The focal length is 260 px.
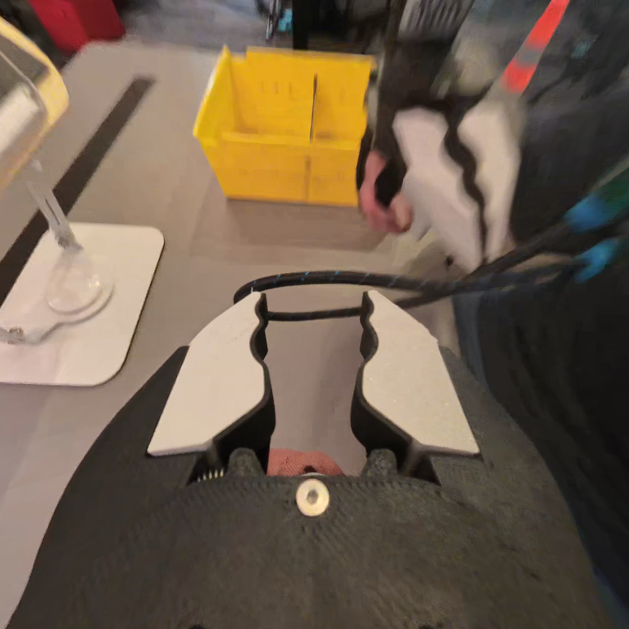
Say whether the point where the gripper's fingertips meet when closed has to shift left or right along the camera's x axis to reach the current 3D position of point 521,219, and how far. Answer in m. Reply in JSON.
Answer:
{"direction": "right", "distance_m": 0.249}

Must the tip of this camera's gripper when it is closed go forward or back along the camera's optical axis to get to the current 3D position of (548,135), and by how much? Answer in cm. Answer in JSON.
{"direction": "forward", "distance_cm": 13.8}

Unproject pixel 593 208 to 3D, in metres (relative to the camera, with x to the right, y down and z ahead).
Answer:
(0.092, -0.035, 0.087)

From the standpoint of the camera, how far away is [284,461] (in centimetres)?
26.0

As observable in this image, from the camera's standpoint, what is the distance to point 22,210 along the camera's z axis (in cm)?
39.7

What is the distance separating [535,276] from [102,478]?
0.174 m

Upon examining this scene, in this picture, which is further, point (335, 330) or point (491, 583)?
point (335, 330)

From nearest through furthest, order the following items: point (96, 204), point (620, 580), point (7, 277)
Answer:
point (620, 580) → point (7, 277) → point (96, 204)

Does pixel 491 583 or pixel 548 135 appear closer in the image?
pixel 491 583

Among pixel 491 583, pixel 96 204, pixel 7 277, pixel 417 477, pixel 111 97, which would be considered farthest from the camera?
pixel 111 97

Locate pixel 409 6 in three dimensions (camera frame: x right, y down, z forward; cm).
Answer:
(5.5, -18.0, 15.4)

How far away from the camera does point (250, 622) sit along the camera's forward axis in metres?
0.036

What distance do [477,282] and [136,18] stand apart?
3.438 meters

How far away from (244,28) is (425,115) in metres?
3.013

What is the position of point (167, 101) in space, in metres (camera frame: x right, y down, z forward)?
(-0.291, -0.423, 0.524)

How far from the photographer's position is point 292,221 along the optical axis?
0.411 meters

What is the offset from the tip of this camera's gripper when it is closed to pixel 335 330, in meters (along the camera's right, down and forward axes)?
(0.026, 0.031, 0.196)

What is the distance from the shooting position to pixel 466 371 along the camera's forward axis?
8.0cm

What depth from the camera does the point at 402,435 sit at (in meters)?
0.063

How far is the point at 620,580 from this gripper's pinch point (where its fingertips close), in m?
0.386

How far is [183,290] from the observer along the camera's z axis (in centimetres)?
35.3

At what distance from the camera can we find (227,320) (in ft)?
0.338

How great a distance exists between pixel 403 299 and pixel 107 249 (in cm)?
41.5

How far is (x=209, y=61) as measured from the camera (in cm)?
59.2

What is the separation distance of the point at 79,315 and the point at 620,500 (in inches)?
23.67

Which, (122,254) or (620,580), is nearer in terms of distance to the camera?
(620,580)

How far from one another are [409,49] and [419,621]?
0.260 m
